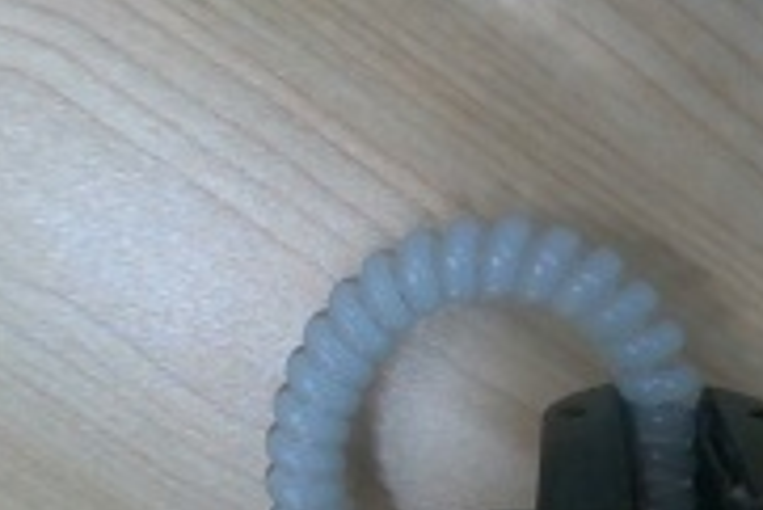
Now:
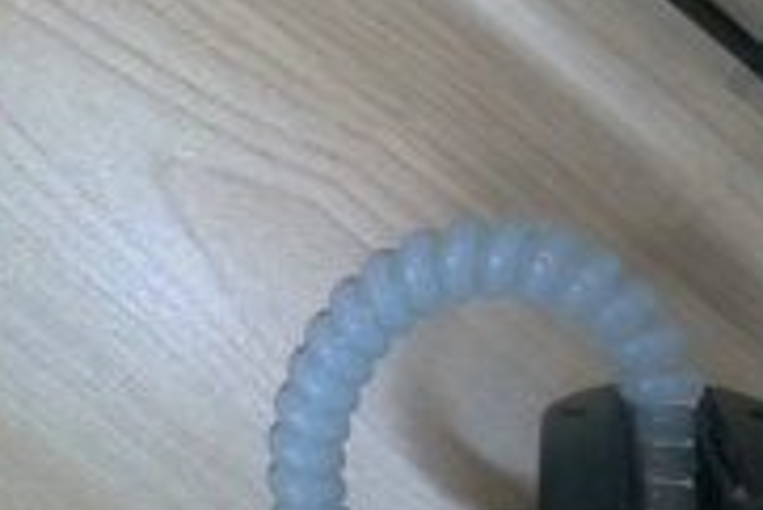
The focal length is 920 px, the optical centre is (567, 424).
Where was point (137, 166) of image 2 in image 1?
out of view
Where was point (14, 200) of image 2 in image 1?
out of view
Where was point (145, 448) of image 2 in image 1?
out of view
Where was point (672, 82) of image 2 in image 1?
out of view
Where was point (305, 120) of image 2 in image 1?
out of view
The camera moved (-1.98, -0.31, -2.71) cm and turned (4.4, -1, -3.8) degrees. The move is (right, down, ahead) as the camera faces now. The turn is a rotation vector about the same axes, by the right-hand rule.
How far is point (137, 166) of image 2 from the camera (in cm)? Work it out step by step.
Match in image 1: out of view, so can't triangulate
Estimated depth ≈ 13.8 cm
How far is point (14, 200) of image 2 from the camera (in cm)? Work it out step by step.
Match in image 1: out of view, so can't triangulate
Estimated depth ≈ 13.9 cm
